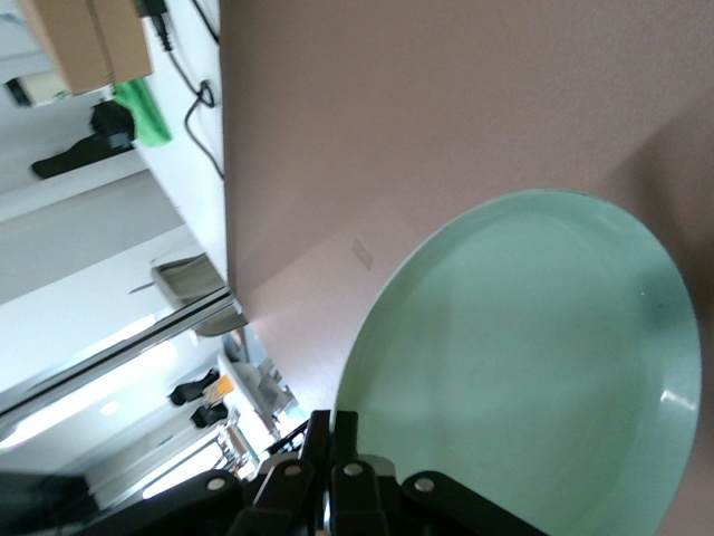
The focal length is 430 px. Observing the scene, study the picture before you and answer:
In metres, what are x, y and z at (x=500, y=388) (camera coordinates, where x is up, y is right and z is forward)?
(-0.049, 0.060, 0.184)

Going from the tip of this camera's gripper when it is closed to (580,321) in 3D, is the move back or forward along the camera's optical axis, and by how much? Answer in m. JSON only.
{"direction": "forward", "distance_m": 0.019}

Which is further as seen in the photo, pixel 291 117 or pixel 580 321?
pixel 291 117

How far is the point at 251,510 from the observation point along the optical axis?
0.093 m

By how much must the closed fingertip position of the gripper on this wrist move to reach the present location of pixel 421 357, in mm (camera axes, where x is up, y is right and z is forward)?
(29, 34, 4)

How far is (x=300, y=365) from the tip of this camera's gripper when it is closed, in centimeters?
75.7

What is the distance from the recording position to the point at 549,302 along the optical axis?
0.586ft

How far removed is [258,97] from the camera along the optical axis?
0.452m

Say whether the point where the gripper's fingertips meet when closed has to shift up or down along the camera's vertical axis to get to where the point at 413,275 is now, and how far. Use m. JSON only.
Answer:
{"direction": "up", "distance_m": 0.061}

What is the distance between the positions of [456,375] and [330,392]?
26.23 inches

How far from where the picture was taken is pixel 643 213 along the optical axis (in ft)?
0.649

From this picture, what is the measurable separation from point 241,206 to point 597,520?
608mm

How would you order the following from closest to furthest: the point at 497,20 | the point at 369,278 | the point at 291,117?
1. the point at 497,20
2. the point at 291,117
3. the point at 369,278

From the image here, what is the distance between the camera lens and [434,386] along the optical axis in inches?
6.85

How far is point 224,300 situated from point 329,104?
825 millimetres

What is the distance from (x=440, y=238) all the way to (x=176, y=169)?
0.896 meters

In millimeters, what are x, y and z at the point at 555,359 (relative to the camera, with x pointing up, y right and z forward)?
(-38, 85, 188)

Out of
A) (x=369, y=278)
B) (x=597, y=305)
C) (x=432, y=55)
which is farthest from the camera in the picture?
(x=369, y=278)

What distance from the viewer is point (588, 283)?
0.583ft

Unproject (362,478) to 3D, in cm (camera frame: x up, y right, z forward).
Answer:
(-5.4, 0.0, 11.2)

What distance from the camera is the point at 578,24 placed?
0.180m

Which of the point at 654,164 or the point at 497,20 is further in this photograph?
the point at 497,20

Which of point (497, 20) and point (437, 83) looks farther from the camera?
point (437, 83)

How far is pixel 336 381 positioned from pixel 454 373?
591 millimetres

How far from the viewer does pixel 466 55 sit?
0.753ft

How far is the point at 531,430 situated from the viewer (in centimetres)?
19.0

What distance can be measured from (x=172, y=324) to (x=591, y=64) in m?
1.082
